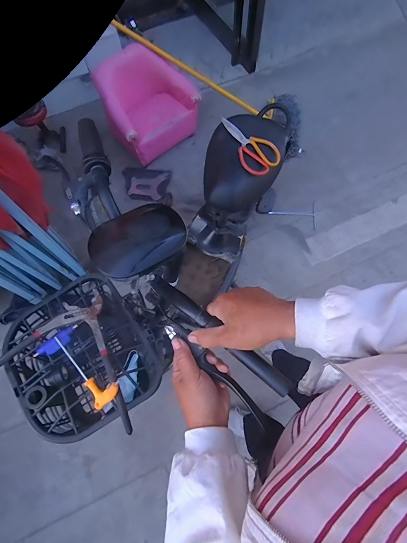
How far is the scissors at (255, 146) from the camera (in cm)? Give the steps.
Opposite edges: (222, 123), (280, 153)
Physical size across the view ≈ 18.3 cm
Apparent size = √((280 − 222)² + (153 − 123)²) = 65 px
Focal length ≈ 280 px
Depth = focal length × physical size ÷ apparent size = 280 × 18.3 ÷ 65 = 78.8 cm
